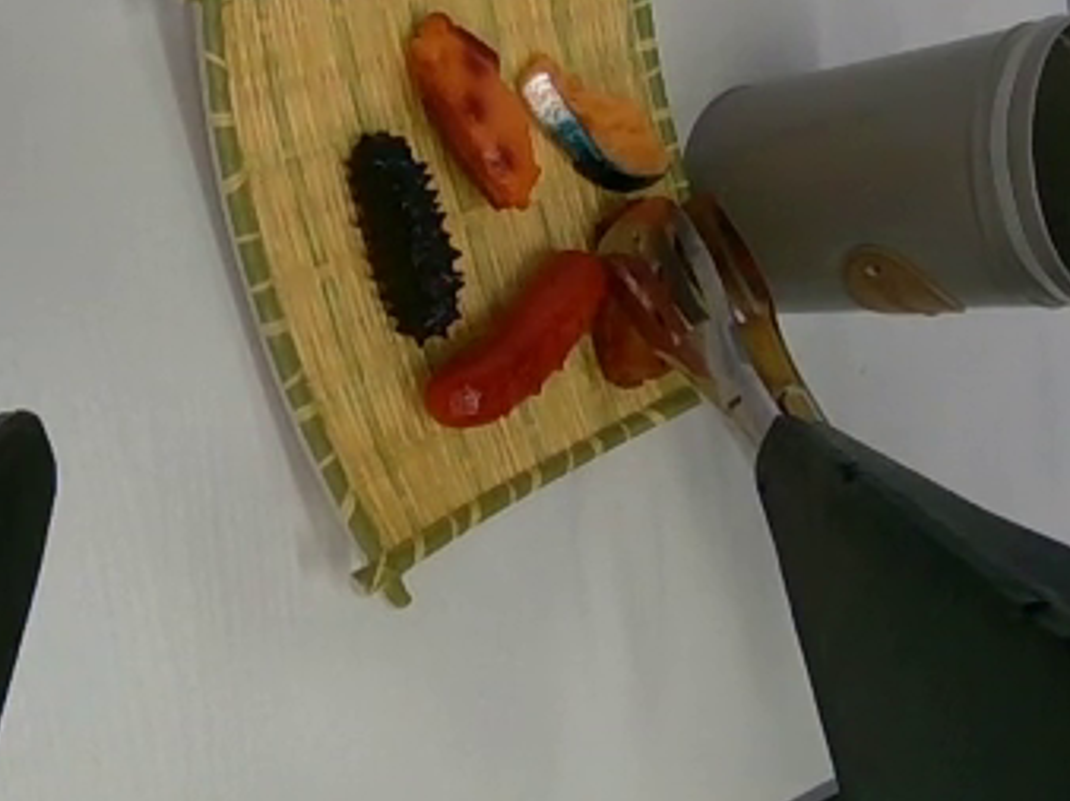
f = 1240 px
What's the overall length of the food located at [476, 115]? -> The span of the food located at [476, 115] along its longest direction is 3.0 in.
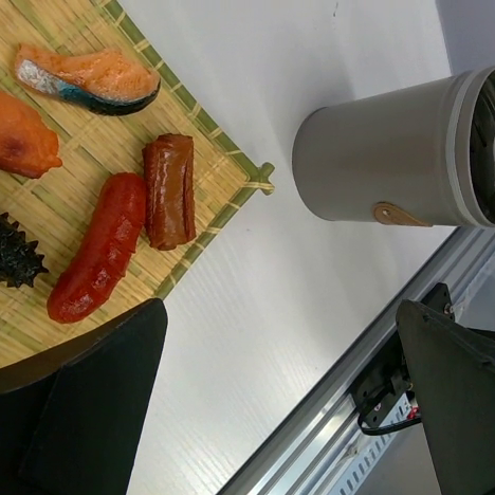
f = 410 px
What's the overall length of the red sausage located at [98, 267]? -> The span of the red sausage located at [98, 267] along its longest direction is 3.7 in.
